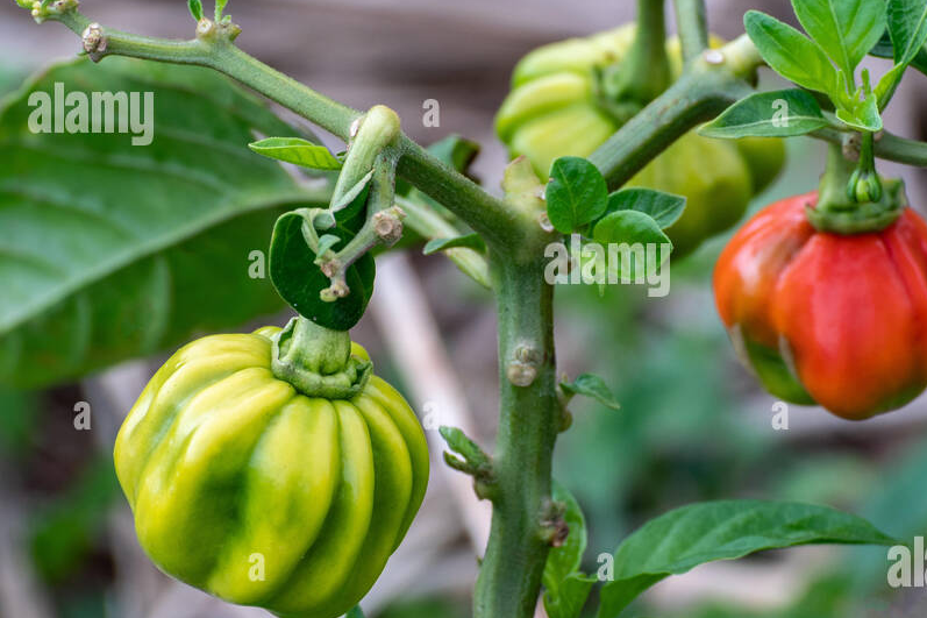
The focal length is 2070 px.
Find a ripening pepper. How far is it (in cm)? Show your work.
Location: (272, 469)
Opposite edges: (127, 418), (411, 520)
Size in the image = sqrt((411 - 127)^2 + (520 - 418)^2) = 302 px
Physical size: about 4.6 cm
Distance from the camera = focal length * physical size / size in the image = 2070 * 4.6 / 302 = 31.5 cm
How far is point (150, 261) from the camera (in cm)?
41.8
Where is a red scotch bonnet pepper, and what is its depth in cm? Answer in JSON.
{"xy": [832, 309], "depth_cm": 35.4}
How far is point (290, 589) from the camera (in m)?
0.317
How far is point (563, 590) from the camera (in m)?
0.336
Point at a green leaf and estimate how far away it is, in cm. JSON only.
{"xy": [101, 225], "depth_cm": 42.0}
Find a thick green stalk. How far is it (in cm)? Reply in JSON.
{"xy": [515, 513], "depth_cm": 32.0}
